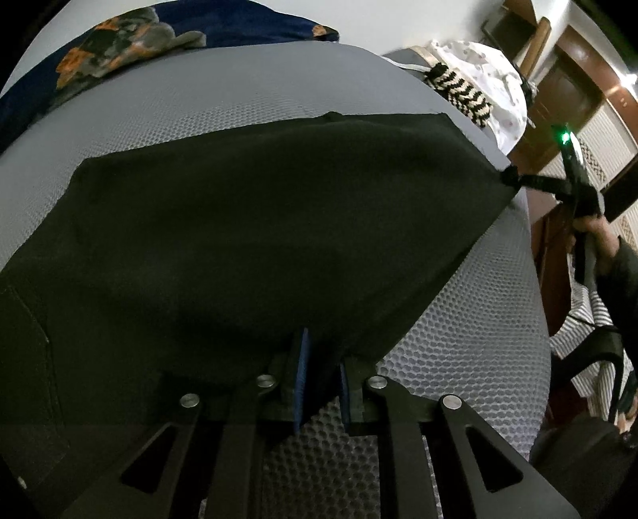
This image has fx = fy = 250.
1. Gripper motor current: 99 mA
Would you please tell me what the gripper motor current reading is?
99 mA
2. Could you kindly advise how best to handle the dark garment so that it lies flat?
Grip opposite edges and pull gently.
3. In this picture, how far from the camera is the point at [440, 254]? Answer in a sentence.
It's 7.1in away.
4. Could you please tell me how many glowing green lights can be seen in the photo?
There is one glowing green light.
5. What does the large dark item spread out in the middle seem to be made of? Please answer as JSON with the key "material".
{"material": "fabric"}
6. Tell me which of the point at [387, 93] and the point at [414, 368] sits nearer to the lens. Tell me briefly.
Closer: the point at [414, 368]
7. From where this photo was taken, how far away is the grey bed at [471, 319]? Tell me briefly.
Close to 6.2in.
